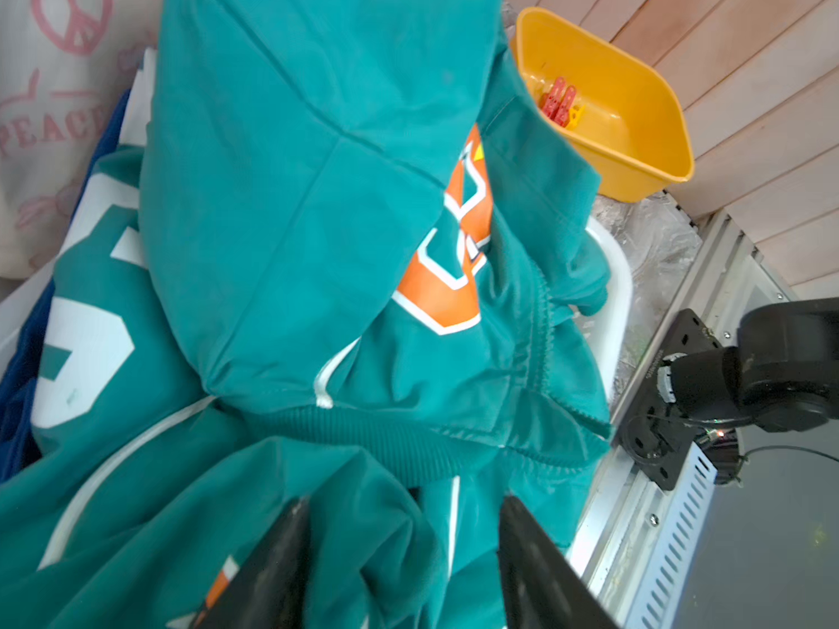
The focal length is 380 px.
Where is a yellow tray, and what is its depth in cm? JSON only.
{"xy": [630, 132], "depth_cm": 50.2}
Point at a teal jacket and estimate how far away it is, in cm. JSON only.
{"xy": [328, 267], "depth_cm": 11.2}
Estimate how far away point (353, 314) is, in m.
0.12
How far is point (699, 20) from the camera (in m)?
0.47
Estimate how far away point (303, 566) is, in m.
0.09
